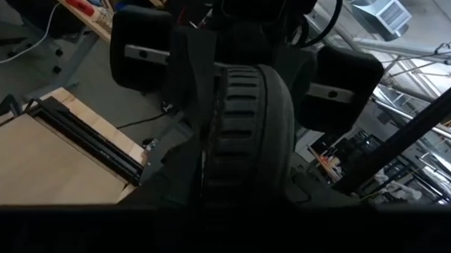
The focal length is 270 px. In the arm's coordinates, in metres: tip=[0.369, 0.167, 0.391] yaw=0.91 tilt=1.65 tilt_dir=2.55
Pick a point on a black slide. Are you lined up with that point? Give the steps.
Black slide: at (246, 133)
Going straight down, the gripper lands: below the picture
Error right in the picture ≈ -0.011 m
Error up in the picture ≈ -0.034 m (measured parallel to the ground, though from here the point appears above the landing spot)
Picture right, in the arm's axes = (cos(yaw), sin(yaw)) = (cos(0.91), sin(0.91)) = (0.614, 0.790)
Picture up, in the arm's axes = (-sin(yaw), cos(yaw)) = (-0.790, 0.614)
Move = error right · picture right + error up · picture up = -0.011 · (0.614, 0.790) + (-0.034) · (-0.790, 0.614) = (0.020, -0.030) m
Goal = tip + move = (0.369, 0.167) + (0.020, -0.030) = (0.389, 0.137) m
Length of the move = √(0.020² + (-0.030)²) = 0.036 m
Lined up (within 0.02 m)? 0.036 ≥ 0.02, so no
